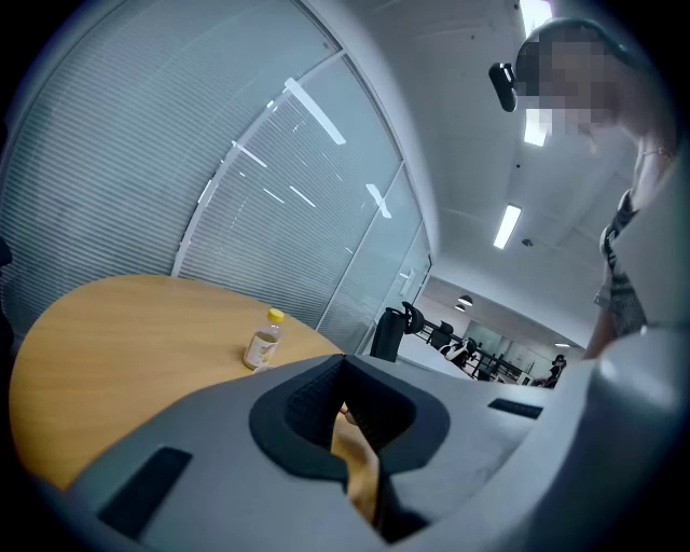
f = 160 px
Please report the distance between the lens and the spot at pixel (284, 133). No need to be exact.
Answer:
67 cm
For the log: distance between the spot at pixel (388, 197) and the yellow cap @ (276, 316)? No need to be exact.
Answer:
153 cm
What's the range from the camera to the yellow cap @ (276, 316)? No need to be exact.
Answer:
39 cm
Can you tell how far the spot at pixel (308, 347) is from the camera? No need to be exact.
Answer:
65 cm
